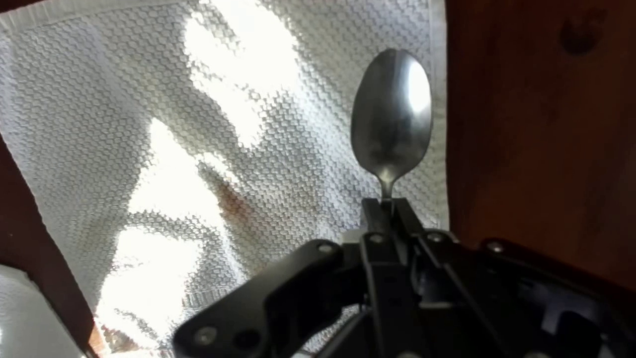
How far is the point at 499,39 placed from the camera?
18.7cm

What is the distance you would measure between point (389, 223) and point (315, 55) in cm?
10.0

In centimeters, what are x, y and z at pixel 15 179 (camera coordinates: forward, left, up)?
(26.8, 22.4, 0.1)

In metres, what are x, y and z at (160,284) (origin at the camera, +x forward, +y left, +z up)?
(0.293, 0.128, -0.083)

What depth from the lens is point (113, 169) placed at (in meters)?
0.252

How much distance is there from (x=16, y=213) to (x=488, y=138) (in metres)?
0.344

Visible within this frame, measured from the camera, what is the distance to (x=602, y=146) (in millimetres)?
202

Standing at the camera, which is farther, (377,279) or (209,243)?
(209,243)

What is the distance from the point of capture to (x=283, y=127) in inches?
8.60

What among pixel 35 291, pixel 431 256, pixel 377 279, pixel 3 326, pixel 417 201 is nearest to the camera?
pixel 377 279

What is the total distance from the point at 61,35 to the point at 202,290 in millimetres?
196

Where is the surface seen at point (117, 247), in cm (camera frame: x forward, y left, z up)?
(28.2, 15.7, -5.1)

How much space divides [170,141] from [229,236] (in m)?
0.077

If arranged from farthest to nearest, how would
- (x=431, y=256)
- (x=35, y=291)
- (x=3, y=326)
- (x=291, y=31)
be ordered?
(x=3, y=326), (x=35, y=291), (x=291, y=31), (x=431, y=256)

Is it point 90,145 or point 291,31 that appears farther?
point 90,145

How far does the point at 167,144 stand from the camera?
9.30 inches

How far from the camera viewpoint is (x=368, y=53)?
7.67 inches

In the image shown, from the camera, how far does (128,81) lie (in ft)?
0.717

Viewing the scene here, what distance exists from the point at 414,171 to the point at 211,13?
0.145 meters

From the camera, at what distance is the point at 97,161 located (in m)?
0.250

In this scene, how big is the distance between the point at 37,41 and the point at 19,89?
0.120ft

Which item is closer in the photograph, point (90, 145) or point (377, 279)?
point (377, 279)

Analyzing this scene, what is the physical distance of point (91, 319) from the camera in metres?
0.325
